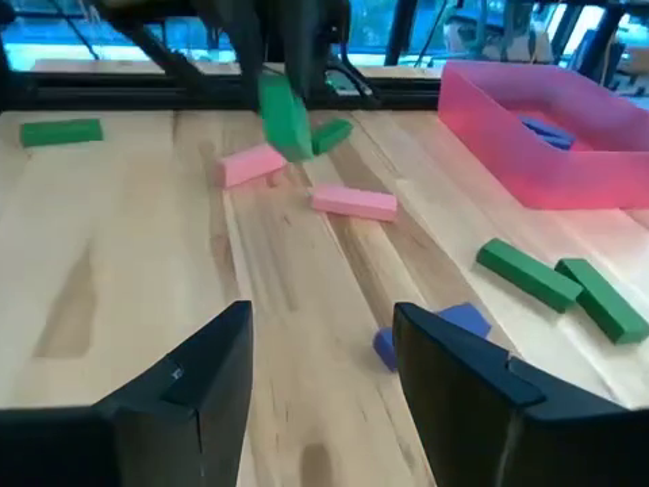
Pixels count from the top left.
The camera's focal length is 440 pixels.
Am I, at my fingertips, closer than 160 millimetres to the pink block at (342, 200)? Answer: nope
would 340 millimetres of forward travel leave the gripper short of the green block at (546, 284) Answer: nope
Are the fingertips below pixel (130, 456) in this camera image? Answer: nope
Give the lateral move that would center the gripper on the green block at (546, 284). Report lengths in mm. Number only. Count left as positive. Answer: -176
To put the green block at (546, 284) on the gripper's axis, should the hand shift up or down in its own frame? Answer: down
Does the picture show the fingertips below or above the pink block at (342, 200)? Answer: below
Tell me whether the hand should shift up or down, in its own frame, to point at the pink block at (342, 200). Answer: down
